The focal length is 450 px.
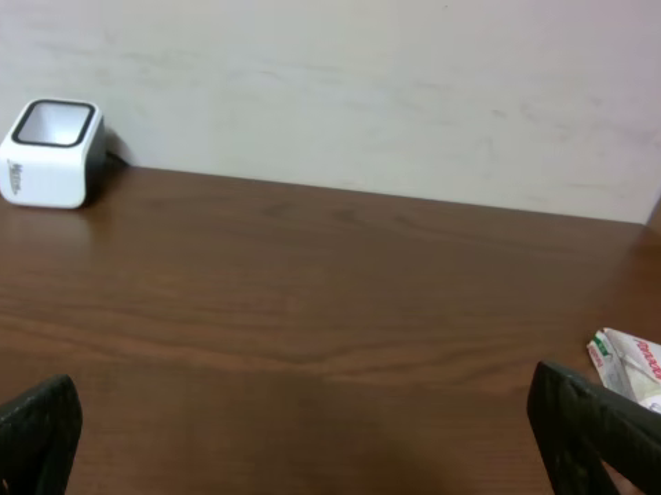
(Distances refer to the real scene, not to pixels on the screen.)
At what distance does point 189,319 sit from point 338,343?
12.3cm

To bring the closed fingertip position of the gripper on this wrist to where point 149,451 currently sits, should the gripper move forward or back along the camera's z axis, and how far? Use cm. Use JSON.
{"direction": "forward", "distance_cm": 16.1}

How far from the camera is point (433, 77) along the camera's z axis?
0.58m

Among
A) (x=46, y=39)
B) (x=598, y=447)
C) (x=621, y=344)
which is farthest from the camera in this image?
(x=46, y=39)

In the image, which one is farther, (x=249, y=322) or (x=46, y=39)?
(x=46, y=39)

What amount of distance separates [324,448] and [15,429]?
234 millimetres

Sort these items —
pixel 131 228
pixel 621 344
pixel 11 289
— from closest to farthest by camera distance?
pixel 11 289, pixel 621 344, pixel 131 228

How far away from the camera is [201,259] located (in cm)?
43.5

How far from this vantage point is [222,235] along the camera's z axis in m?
0.48

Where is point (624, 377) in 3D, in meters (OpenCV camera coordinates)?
(0.225, 0.100, 0.360)

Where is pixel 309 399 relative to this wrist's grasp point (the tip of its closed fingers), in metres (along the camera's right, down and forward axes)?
(-0.007, 0.071, 0.216)

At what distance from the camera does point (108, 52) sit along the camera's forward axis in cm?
52.6

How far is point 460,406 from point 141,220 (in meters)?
0.37

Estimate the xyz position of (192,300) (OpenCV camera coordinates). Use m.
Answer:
(-0.120, 0.046, 0.378)

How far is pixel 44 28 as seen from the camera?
0.50 metres

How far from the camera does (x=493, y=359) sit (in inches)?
15.04

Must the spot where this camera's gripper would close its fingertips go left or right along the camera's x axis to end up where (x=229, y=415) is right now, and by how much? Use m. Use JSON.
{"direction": "left", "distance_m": 0.059}

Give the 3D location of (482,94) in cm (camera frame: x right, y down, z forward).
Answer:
(19.8, -20.1, 60.0)

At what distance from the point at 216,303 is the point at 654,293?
482 millimetres

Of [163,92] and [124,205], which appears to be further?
[163,92]

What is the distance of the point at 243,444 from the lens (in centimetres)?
27.0

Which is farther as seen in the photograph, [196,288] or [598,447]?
[196,288]

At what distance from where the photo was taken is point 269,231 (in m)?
0.50

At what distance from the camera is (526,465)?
0.30 meters

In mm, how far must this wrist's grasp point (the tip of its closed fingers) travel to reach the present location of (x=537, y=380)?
51

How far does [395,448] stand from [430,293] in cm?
19.0

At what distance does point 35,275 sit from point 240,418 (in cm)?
23.3
